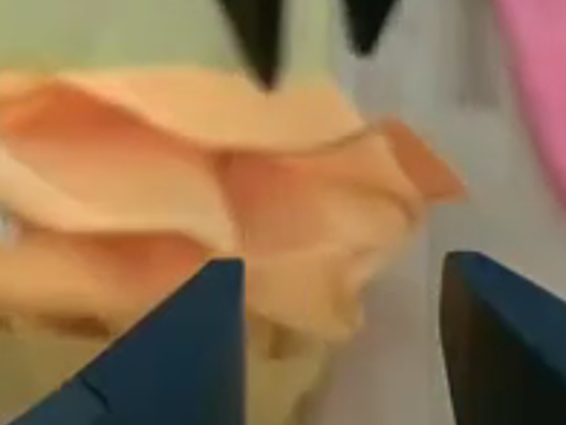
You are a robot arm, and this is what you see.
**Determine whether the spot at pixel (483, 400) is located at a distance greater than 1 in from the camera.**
Yes

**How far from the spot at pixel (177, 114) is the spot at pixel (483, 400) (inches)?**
12 in

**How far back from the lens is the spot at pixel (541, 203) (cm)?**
50 cm

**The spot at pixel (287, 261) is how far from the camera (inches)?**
13 in

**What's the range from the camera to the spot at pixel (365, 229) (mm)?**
361 mm

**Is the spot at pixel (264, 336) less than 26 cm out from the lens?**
No

